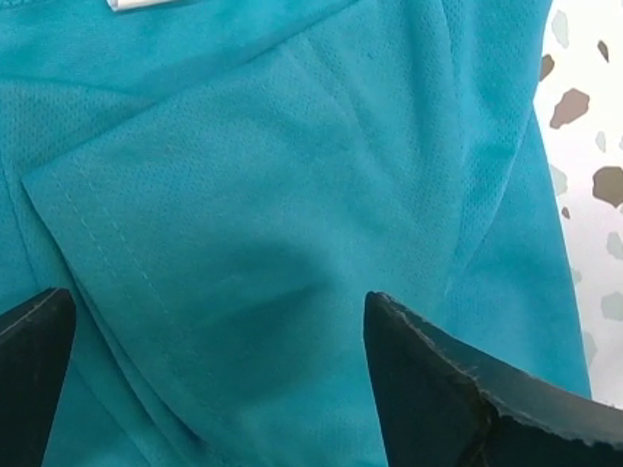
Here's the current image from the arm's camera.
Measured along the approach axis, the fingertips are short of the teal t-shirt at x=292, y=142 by 4.3 cm.
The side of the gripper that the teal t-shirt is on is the right.
